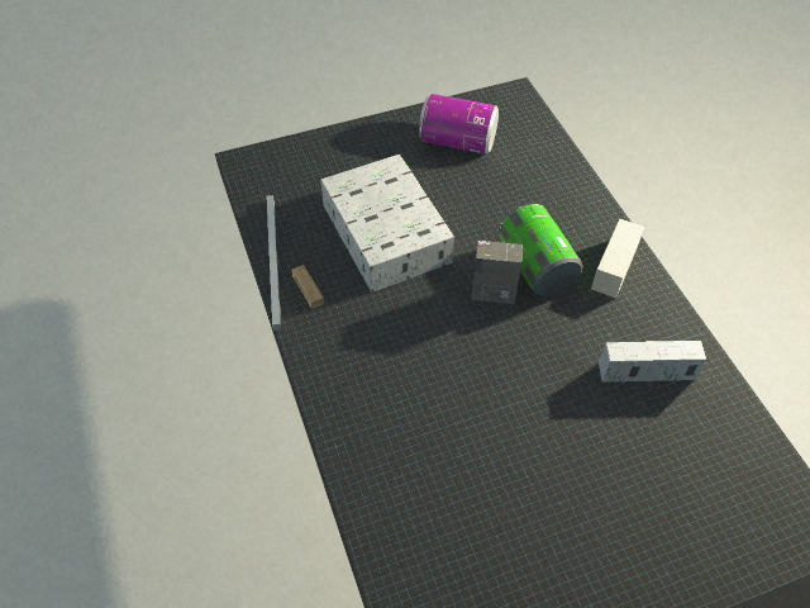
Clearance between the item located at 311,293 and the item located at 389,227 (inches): 2.6 in
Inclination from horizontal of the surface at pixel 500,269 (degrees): 90 degrees
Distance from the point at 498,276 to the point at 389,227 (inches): 6.5 in
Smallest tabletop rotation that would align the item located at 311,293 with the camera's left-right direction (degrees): 62 degrees
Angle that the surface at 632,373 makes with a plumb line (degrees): 0 degrees
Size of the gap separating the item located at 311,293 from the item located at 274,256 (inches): 0.8 in
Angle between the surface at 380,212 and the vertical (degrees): 90 degrees
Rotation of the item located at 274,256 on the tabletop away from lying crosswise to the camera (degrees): 82 degrees
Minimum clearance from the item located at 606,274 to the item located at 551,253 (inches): 0.7 in
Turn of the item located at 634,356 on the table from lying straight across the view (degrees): 2 degrees
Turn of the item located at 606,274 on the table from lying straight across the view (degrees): 64 degrees
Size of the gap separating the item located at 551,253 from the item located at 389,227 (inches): 2.7 in
